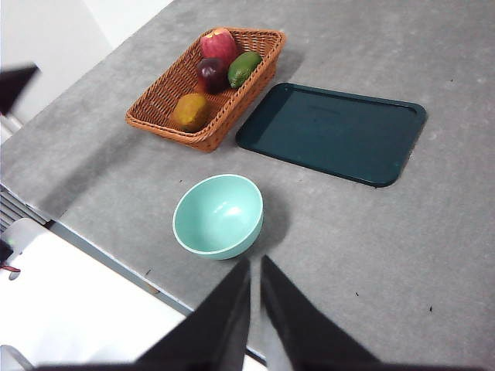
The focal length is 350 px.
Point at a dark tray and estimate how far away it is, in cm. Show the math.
Pixel: (332, 132)
Endpoints: (256, 106), (411, 150)
Size in the image = √((411 - 256)² + (150 - 106)²) = 161 px
True size ≈ 27.1 cm
Depth = focal length · true size / size in the image = 350 · 27.1 / 161 = 58.9 cm
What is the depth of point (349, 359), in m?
0.067
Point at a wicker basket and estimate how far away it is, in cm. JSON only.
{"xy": [162, 104], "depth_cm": 65.8}
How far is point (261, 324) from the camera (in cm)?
39.8
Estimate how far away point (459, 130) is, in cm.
49.2
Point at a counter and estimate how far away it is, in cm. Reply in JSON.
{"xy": [402, 232], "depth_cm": 42.2}
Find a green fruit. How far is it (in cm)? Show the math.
Pixel: (244, 67)
Endpoints: (229, 84), (254, 52)
Size in the image = √((254 - 229)² + (84 - 52)²) = 41 px
True size ≈ 7.4 cm
Depth = focal length · true size / size in the image = 350 · 7.4 / 41 = 63.2 cm
